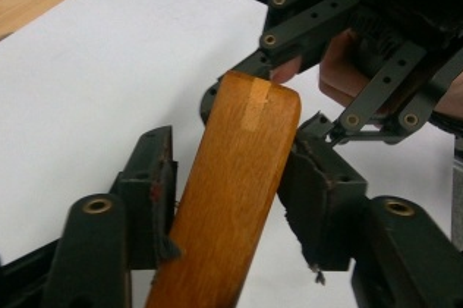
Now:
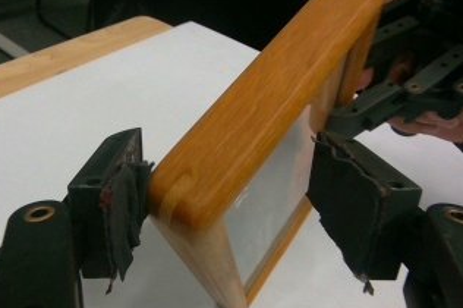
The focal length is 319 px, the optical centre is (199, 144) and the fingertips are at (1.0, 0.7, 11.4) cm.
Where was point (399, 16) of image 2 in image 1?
out of view
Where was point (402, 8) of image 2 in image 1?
out of view
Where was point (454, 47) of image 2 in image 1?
[402, 46]
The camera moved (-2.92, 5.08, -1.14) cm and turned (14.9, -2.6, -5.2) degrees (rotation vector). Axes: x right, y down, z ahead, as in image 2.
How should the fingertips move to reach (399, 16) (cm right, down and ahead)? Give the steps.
Same point in image 1: out of view, so can't triangulate
Estimated depth ≈ 20.3 cm
Right of the camera ≈ 12.9 cm
Down from the camera ≈ -8.2 cm
Offset = (right, down, depth) - fingertips = (12.9, -8.2, 20.3) - (1.0, 0.7, 11.4) = (11.9, -8.9, 8.9) cm
Between the fingers? no
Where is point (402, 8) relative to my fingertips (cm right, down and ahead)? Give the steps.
Same point in image 1: out of view, so can't triangulate
Estimated depth ≈ 20.1 cm
Right of the camera ≈ 12.9 cm
Down from the camera ≈ -8.7 cm
Offset = (right, down, depth) - fingertips = (12.9, -8.7, 20.1) - (1.0, 0.7, 11.4) = (11.9, -9.4, 8.7) cm
Between the fingers? no
